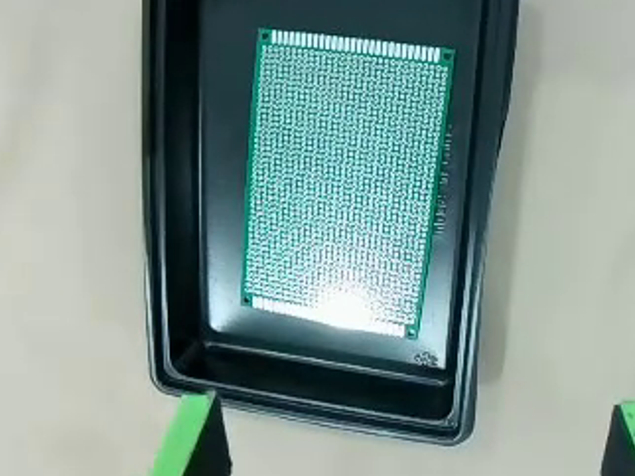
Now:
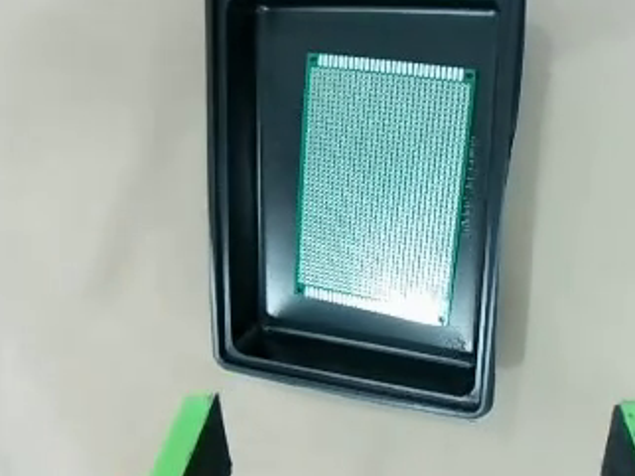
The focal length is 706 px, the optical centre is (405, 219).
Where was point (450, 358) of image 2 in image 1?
[420, 376]
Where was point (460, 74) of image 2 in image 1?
[436, 54]
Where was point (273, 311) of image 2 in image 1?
[216, 324]
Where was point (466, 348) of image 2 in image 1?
[438, 365]
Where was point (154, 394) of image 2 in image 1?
[83, 416]
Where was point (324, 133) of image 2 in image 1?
[277, 121]
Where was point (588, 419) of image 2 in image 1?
[578, 438]
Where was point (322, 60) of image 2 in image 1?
[276, 37]
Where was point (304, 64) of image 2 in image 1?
[255, 41]
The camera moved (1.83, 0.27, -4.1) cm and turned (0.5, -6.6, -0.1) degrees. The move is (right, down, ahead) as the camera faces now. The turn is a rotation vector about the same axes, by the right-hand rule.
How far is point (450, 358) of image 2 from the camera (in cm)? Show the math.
Match in image 1: (420, 376)
Lens distortion: small
Without the rotation = (420, 376) rotated by (-0.5, 6.6, 0.1) degrees = (502, 384)
Shift in x = 502 - 450 = 52 px
Pixels from centre = 502 - 405 = 97 px
Depth = (focal length · move right - pixels from centre · move ahead) / shift = (706 · 1.83 - 97 · (-4.1)) / 52 = (1291.98 - (-397.7)) / 52 = 1689.68 / 52 = 32.5 cm
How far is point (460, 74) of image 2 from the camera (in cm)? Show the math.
Match in image 1: (436, 54)
Lens distortion: small
Without the rotation = (436, 54) rotated by (-0.5, 6.6, 0.1) degrees = (518, 59)
Shift in x = 518 - 460 = 58 px
Pixels from centre = 518 - 405 = 113 px
Depth = (focal length · move right - pixels from centre · move ahead) / shift = (706 · 1.83 - 113 · (-4.1)) / 58 = (1291.98 - (-463.3)) / 58 = 1755.28 / 58 = 30.3 cm
